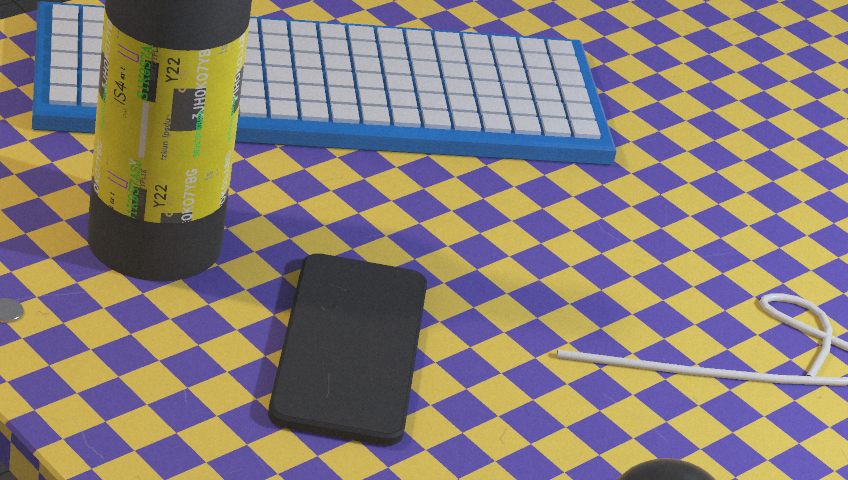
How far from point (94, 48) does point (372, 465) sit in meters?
0.383

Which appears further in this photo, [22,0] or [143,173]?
[22,0]

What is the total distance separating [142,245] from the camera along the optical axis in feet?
4.012

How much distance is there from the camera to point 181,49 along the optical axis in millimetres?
1150

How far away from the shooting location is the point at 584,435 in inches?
46.69

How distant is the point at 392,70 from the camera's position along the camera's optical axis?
1420 millimetres

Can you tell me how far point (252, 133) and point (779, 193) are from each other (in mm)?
332

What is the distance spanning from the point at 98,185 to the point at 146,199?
34mm

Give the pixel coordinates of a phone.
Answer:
[349,350]

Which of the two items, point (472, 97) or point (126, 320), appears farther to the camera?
point (472, 97)

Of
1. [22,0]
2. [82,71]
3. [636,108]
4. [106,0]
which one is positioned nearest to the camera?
[106,0]

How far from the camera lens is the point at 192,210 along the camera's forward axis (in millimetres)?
1215

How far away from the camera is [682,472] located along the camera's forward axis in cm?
107.1

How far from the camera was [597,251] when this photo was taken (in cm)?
132.4

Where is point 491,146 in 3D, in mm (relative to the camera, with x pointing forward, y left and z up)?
(1380, -42, 58)

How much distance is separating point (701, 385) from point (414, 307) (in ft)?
0.538

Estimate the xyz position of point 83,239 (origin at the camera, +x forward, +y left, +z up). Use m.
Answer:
(1.258, 0.191, 0.000)

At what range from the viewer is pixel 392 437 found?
1.151 m
